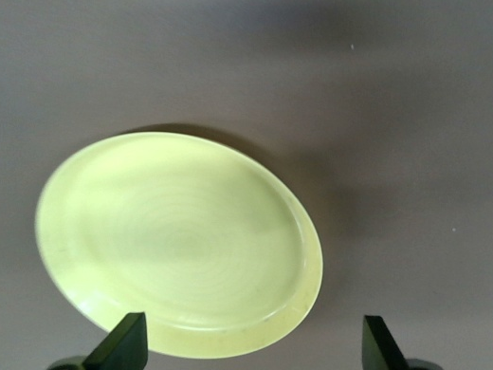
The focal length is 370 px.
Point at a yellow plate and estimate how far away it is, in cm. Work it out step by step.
Pixel: (164, 225)
Edges: (46, 185), (313, 302)
Span in pixels = √((313 - 46)² + (302 - 185)²) = 292 px
True span ≈ 18.9 cm
Depth = focal length · true span / span in pixels = 370 · 18.9 / 292 = 23.9 cm
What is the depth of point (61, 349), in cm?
32.2
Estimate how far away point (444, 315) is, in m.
0.274
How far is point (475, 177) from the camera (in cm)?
21.9
